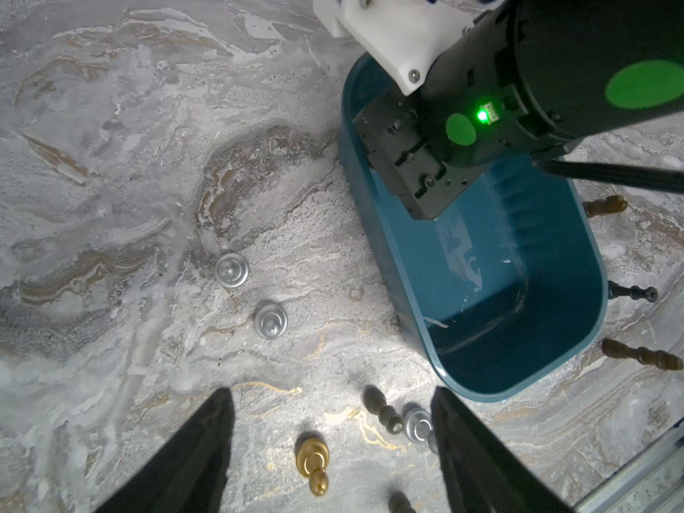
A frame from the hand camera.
The 3D distance between the spot at (81, 311) and the spot at (240, 473) comes to 155 mm.
Looking through the camera, the spot at (226, 233) is about 222 mm away.
From the spot at (322, 121) to the spot at (226, 233) it is 122 mm.
